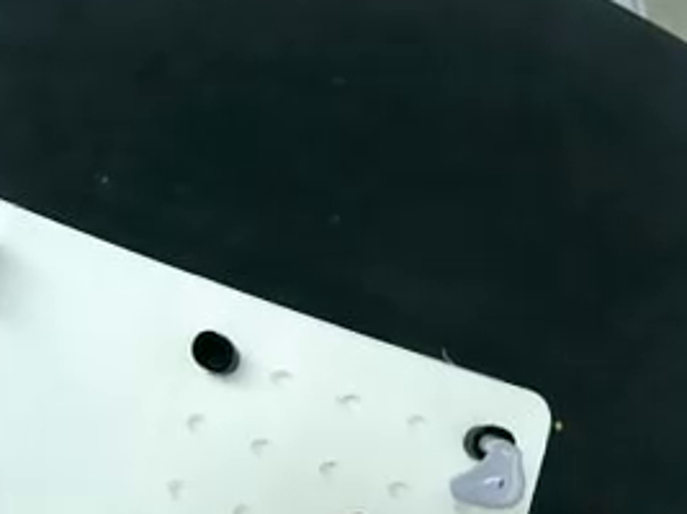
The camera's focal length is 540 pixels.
Q: Give an estimate of the distance between the point at (57, 168) and the point at (315, 55). Use cm.
A: 10.3
Q: In this image, is the point at (289, 289) over 10 cm away from the camera? Answer yes or no.
A: yes
Q: Can you measure the point at (585, 327) to the point at (654, 394) in cm?
A: 3.6
Q: How long would a straight line from the point at (289, 289) to the point at (346, 214) be in cm?
A: 3.0
Q: What depth would a depth sensor at the camera report for the point at (315, 55) in cm?
A: 19.6
Q: does the camera sit more than 40 cm from the point at (57, 168)
Answer yes or no.
A: no
Q: Quick one: depth of the point at (585, 327) in cm?
A: 16.8
Q: distance camera the point at (536, 237)
Use cm.
A: 17.7
